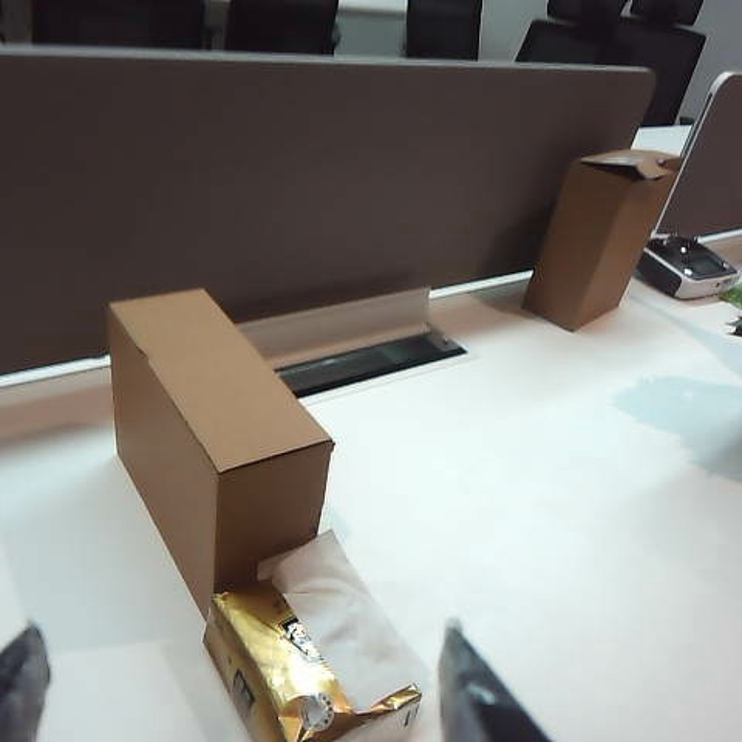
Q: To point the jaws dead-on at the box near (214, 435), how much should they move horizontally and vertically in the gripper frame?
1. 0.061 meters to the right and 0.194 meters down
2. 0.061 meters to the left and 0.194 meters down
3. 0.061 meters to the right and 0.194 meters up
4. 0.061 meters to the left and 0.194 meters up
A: 2
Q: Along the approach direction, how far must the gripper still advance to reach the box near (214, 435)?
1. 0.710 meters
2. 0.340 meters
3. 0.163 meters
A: 2
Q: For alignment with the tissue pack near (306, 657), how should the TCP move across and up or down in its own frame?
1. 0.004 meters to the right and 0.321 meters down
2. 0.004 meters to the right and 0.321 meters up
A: 1
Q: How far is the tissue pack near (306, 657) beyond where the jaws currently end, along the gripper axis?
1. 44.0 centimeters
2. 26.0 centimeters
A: 2
